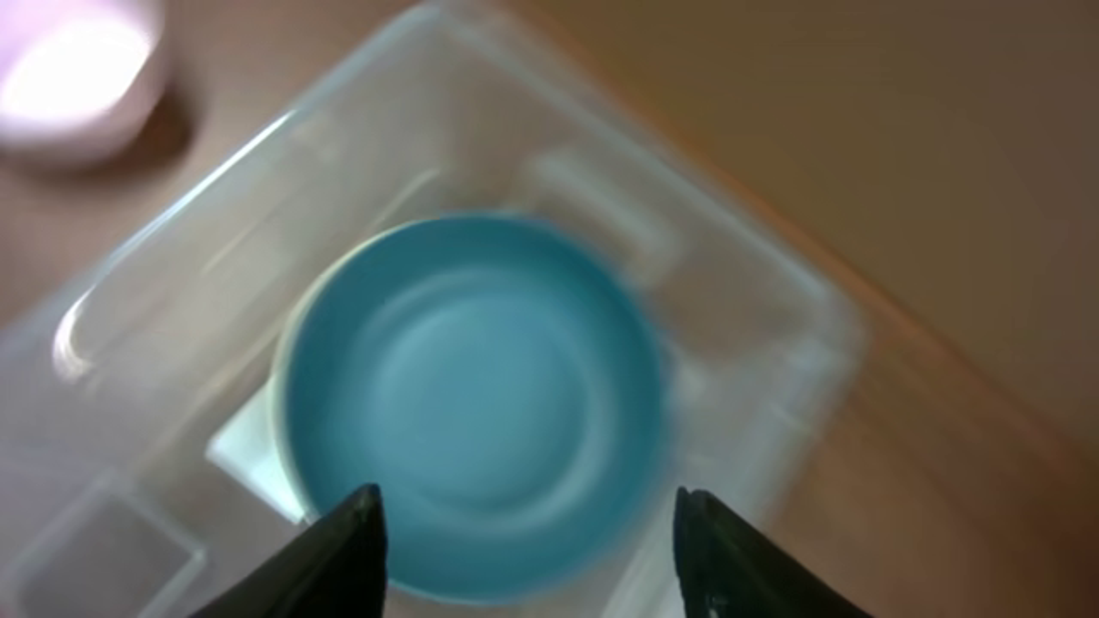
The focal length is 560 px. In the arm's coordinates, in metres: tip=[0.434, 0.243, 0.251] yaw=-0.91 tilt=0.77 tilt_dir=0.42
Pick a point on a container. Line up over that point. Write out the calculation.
Container: at (452, 122)
Going straight down, the gripper lands at: (449, 493)
Error right in the image ≈ -0.013 m
Error up in the image ≈ 0.258 m
Image right, in the arm's axes = (cos(yaw), sin(yaw)) = (cos(-0.91), sin(-0.91)) = (0.614, -0.790)
Image up, in the arm's axes = (-sin(yaw), cos(yaw)) = (0.790, 0.614)
Move = error right · image right + error up · image up = -0.013 · (0.614, -0.790) + 0.258 · (0.790, 0.614) = (0.196, 0.169) m
Target = tip + move = (0.434, 0.243) + (0.196, 0.169) = (0.630, 0.412) m
Distance to move = √(0.196² + 0.169²) = 0.259 m
Lined up already (within 0.02 m)? 0.259 ≥ 0.02, so no
